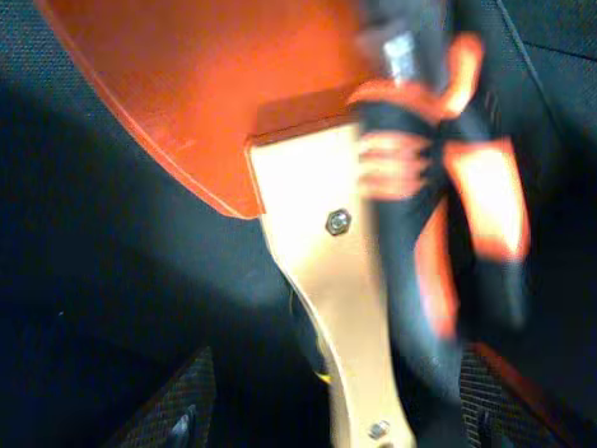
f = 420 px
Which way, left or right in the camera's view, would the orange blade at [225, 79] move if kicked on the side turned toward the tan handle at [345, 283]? Left
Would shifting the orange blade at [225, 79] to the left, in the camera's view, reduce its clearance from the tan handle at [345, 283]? No
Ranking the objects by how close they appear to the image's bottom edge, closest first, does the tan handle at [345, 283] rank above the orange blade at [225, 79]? Yes
